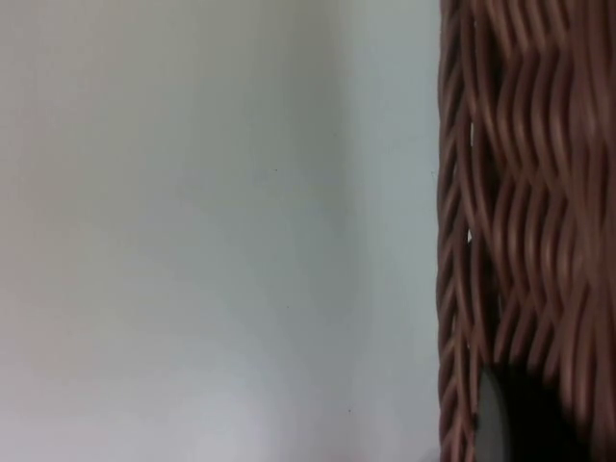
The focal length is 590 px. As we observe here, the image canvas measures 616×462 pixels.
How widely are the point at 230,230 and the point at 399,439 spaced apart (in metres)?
0.183

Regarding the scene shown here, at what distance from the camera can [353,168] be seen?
14.57 inches

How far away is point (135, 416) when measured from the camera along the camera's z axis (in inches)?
12.41

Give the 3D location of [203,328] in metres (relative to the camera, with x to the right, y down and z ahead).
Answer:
(-0.060, 0.049, 0.330)

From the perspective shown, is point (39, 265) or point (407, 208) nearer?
point (39, 265)

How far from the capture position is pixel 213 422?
1.100 feet

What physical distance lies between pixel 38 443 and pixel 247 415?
11.0 centimetres

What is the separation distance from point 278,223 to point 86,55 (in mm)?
134

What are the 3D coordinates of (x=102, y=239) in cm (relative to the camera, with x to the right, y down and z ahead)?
(-10.7, -0.1, 30.4)

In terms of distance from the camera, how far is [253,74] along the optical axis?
0.338 metres

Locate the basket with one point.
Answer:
(520, 222)

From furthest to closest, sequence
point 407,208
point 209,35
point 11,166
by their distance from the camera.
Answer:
point 407,208 > point 209,35 > point 11,166

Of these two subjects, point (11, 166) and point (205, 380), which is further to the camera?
point (205, 380)

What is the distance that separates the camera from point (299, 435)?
361mm

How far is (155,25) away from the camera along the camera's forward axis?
1.024ft

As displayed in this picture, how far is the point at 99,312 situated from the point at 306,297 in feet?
0.389

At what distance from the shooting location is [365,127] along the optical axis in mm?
372

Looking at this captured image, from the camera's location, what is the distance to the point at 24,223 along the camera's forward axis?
287 mm
